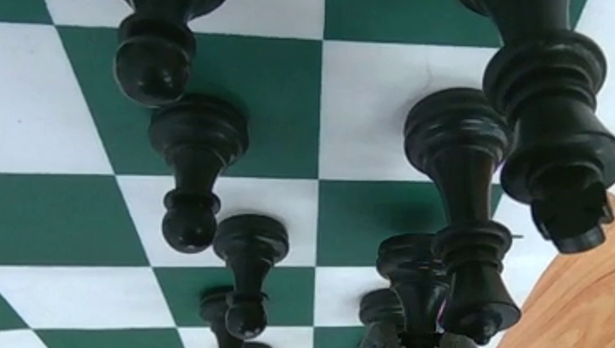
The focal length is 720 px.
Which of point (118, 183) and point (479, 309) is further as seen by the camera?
point (118, 183)

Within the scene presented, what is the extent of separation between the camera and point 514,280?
0.581ft

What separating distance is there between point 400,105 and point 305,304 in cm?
8.3

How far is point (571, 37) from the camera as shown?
0.241 feet

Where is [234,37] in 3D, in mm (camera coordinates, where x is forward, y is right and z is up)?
(109, -10, 19)

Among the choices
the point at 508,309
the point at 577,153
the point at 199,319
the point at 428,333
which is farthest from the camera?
the point at 199,319

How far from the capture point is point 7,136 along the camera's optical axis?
130mm

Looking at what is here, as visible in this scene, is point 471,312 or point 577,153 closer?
point 577,153

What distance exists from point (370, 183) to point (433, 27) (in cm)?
4.2

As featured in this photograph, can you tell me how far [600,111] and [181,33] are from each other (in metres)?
0.073

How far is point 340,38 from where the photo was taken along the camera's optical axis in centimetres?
10.9

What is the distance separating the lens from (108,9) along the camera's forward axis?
4.16 inches

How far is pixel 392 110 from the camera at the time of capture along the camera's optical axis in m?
0.122

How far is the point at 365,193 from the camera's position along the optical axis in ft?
0.470

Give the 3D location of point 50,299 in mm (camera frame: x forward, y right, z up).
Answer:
(185, -62, -31)

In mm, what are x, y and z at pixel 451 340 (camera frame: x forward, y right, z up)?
(121, 25, -29)

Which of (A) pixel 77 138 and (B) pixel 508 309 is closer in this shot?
(B) pixel 508 309

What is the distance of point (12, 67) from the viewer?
11.6 centimetres

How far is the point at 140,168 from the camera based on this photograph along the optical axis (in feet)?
0.450

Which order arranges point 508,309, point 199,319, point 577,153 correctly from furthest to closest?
point 199,319
point 508,309
point 577,153

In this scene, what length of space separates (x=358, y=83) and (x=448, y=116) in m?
0.015

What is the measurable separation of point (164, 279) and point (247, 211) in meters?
0.037

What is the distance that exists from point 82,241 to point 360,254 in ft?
0.196
